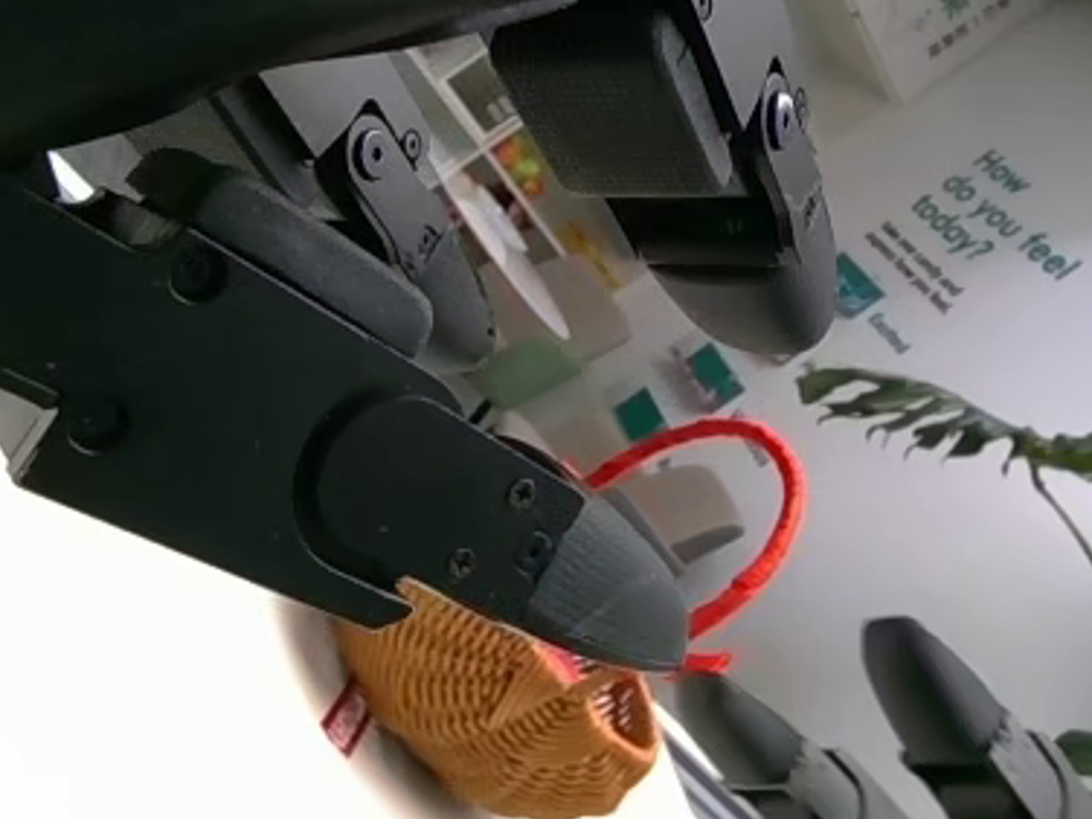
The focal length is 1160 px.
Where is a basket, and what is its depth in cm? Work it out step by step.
Position in the image: (541, 736)
Edge pixels: (344, 653), (642, 775)
Size in the image = √((642 − 344)² + (775 − 653)²) = 322 px
True size ≈ 13.8 cm
Distance = focal length × true size ÷ size in the image = 1160 × 13.8 ÷ 322 = 49.7 cm
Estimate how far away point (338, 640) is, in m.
0.515
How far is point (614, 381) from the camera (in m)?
3.942
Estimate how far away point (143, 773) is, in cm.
35.3
